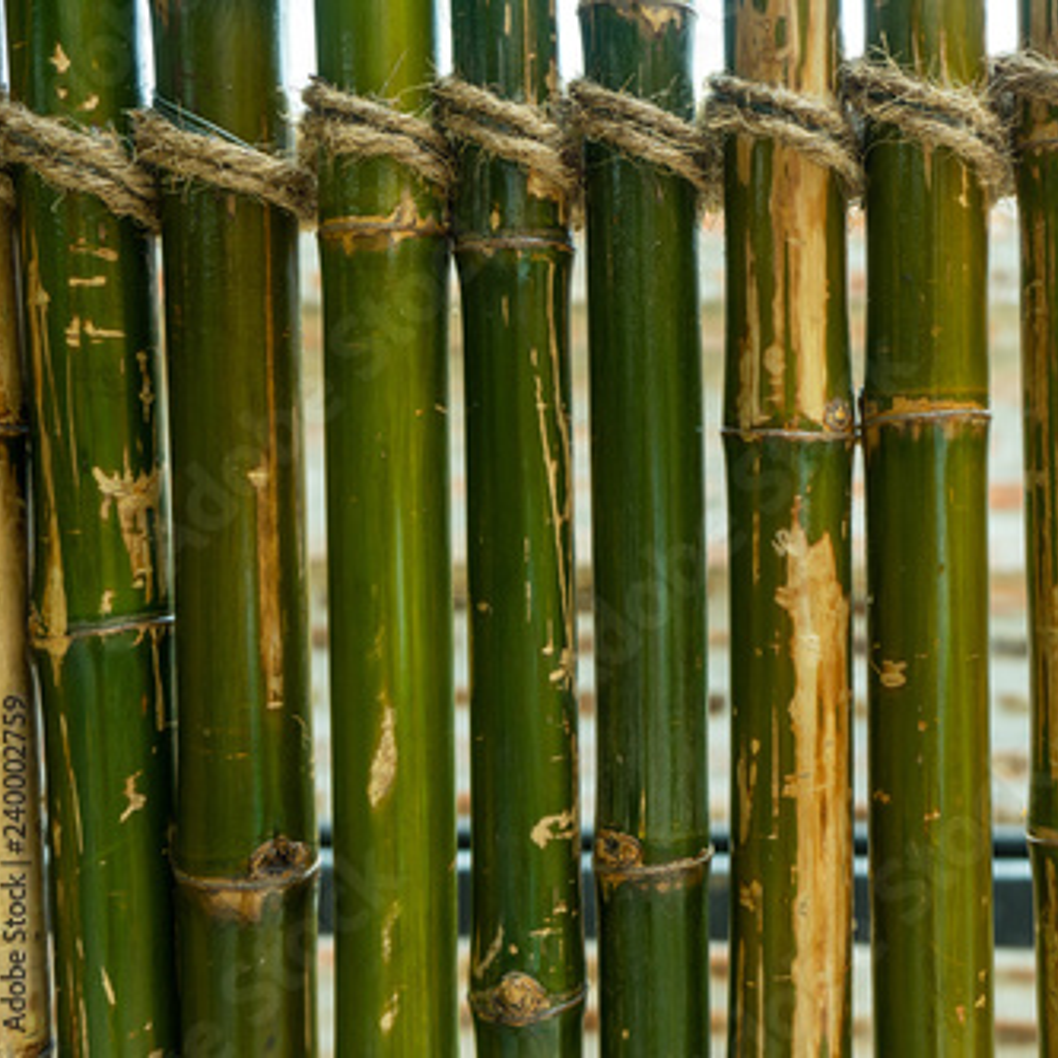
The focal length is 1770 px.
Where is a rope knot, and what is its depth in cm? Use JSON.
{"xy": [223, 163], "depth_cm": 58.7}
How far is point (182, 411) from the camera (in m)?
0.597
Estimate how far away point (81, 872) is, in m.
0.597
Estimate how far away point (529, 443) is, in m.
0.599
